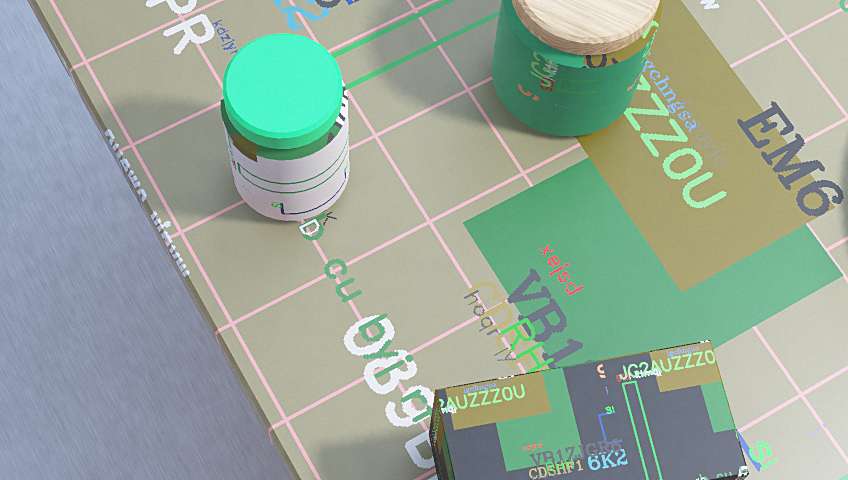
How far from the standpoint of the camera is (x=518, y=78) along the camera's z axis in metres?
0.75

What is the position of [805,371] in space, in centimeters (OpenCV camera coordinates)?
(19.2, 6.6, 74.0)

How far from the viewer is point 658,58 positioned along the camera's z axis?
80.8 cm

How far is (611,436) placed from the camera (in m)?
0.65

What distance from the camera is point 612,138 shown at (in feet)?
2.58

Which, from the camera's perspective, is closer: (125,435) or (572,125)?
(572,125)

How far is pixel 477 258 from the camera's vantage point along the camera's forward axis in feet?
2.48

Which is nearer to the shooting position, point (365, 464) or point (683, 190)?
point (365, 464)

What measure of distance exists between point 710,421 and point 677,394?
19mm

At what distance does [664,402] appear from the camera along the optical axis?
0.65m

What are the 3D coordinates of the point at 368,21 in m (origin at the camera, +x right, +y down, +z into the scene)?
(-0.031, -0.121, 0.811)

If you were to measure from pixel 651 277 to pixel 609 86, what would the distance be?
4.00 inches

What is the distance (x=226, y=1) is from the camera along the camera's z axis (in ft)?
2.67

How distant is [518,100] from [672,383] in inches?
7.38

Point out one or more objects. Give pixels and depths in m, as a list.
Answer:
- jar [286, 126]: 0.676 m

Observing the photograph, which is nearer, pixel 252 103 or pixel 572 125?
pixel 252 103

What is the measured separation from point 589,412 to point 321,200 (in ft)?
0.61

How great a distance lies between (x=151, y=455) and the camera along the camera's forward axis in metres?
1.37
